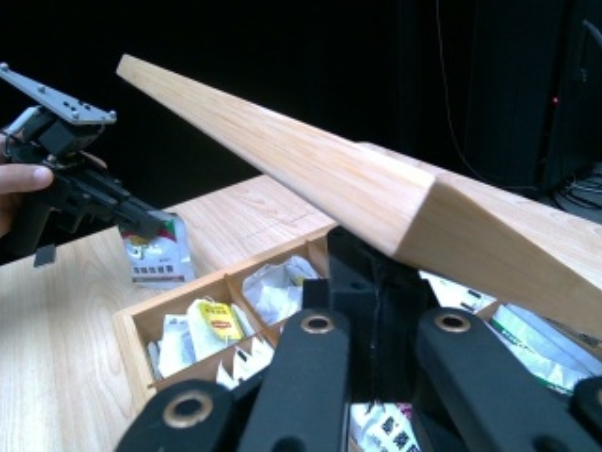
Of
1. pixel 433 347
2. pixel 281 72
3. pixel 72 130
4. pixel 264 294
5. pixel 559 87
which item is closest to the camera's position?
pixel 433 347

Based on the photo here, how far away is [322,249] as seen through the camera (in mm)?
325

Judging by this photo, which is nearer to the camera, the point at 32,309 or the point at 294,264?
the point at 294,264

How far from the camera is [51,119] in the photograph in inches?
14.02

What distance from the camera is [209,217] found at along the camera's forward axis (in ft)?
1.77

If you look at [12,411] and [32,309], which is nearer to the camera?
[12,411]

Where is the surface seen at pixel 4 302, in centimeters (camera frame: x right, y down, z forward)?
(-30.6, 7.9, 44.1)

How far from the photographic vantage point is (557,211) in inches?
17.72

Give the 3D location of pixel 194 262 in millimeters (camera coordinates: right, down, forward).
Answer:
(-115, 40, 456)

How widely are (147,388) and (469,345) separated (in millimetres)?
206

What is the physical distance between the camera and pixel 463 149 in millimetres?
1563

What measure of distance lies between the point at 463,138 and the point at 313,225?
1256 millimetres

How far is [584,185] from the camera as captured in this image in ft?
5.72

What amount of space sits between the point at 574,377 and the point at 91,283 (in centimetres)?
44.0

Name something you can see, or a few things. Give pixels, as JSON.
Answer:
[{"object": "lid", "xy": [305, 161]}]

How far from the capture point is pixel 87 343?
1.214 ft

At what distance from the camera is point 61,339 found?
14.88 inches

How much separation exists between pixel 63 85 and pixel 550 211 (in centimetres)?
82.9
